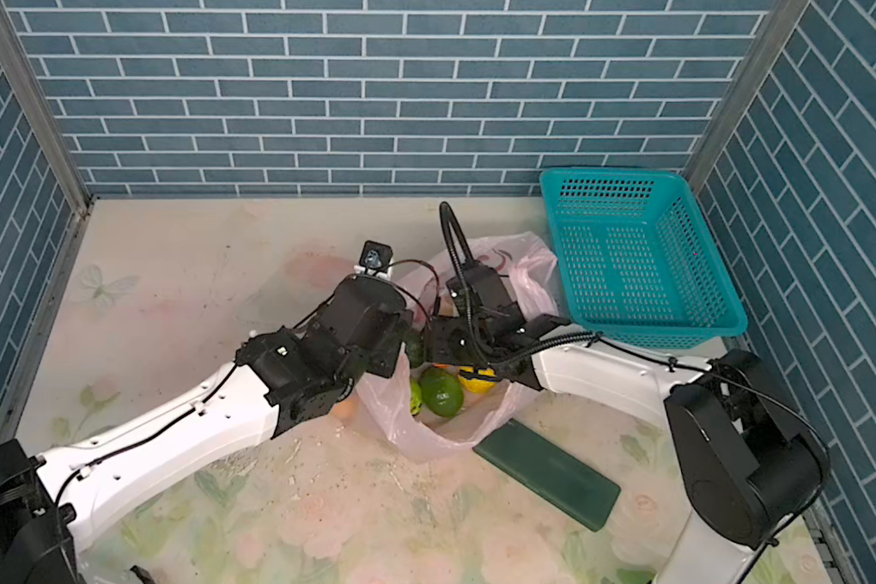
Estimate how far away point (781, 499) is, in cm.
48.7
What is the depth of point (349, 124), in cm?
115.1
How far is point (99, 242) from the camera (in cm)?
118.1
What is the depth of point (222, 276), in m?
1.121
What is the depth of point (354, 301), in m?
0.578
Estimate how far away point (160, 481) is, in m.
0.481
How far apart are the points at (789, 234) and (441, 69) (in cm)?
60.3
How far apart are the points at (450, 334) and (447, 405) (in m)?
0.122
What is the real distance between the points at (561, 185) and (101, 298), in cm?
84.2
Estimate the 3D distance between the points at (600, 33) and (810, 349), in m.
0.574
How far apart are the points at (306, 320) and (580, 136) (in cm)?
77.0
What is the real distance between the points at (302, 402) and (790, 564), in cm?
72.8
